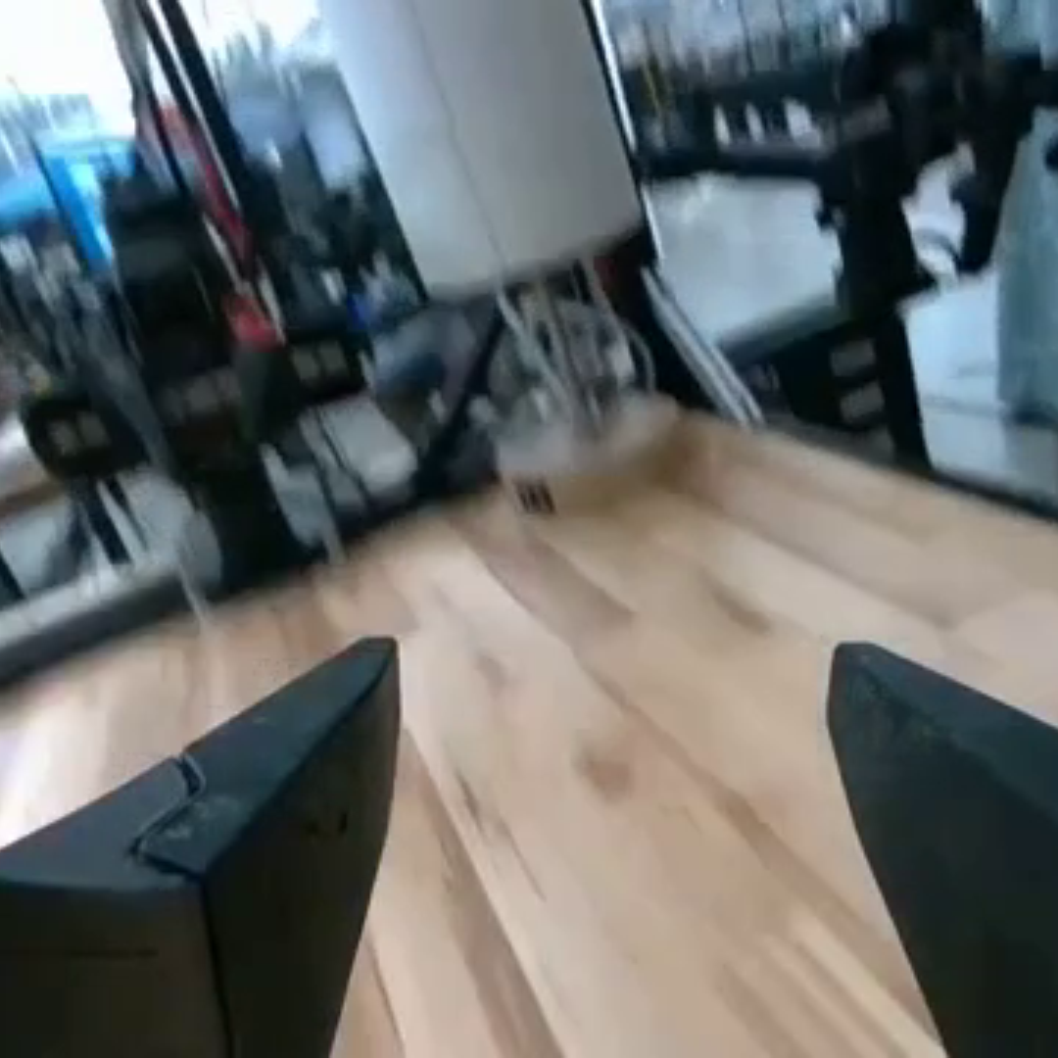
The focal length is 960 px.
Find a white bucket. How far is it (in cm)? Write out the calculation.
Location: (474, 133)
Endpoints: (373, 155), (606, 81)
Size in the image = √((606 - 373)² + (155 - 81)²) = 244 px
Physical size ≈ 16.1 cm
Depth = focal length · physical size / size in the image = 960 · 16.1 / 244 = 63.3 cm
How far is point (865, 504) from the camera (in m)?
0.546
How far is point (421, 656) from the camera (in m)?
0.532
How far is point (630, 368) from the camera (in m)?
0.828
